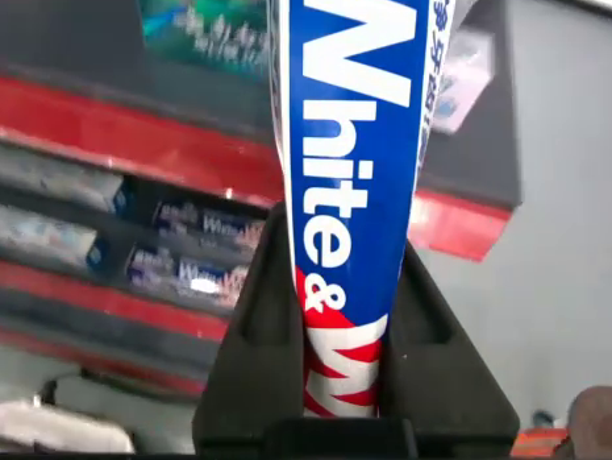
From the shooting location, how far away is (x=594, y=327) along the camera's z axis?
55.63 inches

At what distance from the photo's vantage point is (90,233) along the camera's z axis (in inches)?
27.26

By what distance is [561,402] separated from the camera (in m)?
1.310

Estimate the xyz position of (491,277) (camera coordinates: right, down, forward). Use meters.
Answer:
(0.611, 0.157, 1.426)

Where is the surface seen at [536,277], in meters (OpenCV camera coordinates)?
(0.775, 0.160, 1.454)

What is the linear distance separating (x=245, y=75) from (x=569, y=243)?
1.582 m

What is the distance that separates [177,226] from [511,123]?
557 mm

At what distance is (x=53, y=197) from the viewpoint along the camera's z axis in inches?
29.38

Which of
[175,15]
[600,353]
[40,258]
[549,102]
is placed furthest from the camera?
[549,102]

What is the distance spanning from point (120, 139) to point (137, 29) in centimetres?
8.2

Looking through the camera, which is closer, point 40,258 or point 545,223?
point 40,258

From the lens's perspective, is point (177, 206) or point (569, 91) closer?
point (177, 206)

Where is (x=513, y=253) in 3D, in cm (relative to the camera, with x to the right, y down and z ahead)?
(71.0, 8.1, 147.6)

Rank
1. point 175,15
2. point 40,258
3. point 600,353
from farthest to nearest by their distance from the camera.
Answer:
point 600,353, point 40,258, point 175,15

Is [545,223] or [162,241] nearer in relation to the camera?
[162,241]

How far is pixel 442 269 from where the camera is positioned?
1.408 metres

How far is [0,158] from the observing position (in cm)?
71.3

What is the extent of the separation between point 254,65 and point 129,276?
51.7cm

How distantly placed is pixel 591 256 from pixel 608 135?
24.36 inches

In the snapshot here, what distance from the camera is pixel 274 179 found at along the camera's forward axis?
11.02 inches

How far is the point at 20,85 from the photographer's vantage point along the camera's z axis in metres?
0.263

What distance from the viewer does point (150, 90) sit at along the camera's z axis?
0.886 ft

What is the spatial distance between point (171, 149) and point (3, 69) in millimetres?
111
